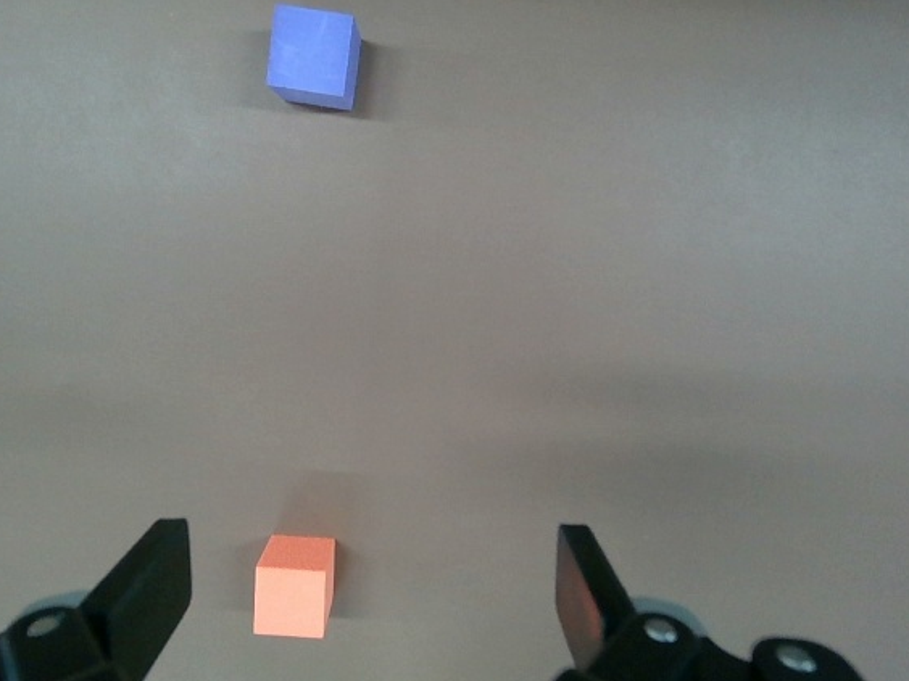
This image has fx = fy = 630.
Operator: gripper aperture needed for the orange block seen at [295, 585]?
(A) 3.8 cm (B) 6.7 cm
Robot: B
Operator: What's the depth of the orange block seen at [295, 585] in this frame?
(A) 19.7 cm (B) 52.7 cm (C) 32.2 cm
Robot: B
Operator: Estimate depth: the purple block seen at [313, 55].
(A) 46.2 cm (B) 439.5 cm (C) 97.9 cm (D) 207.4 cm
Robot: A
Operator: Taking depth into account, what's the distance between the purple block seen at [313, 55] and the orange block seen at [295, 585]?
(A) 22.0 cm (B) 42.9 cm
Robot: B
